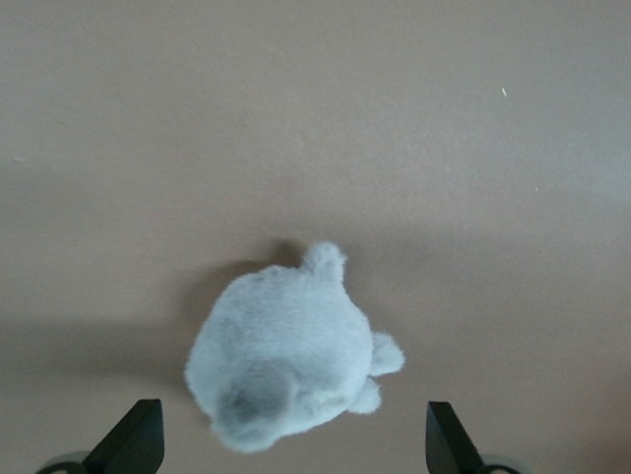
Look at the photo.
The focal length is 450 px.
Work out how far point x=583, y=33 is from the camera's viewpoint. Answer in centimeters.
=> 28.8
What distance separates the toy at x=284, y=358 from the camera? Answer in centimeters.
=> 19.2
camera to point x=30, y=200 distance pls
Answer in centimeters.
=> 21.1
camera to point x=0, y=212 distance pls
Answer in centimeters.
=> 20.8
What distance is there between point x=543, y=134 and point x=197, y=283? Answer in centimeters.
=> 23.4
If I'm looking through this camera, how far away is point x=197, y=283? Answer in centimeters.
=> 23.9
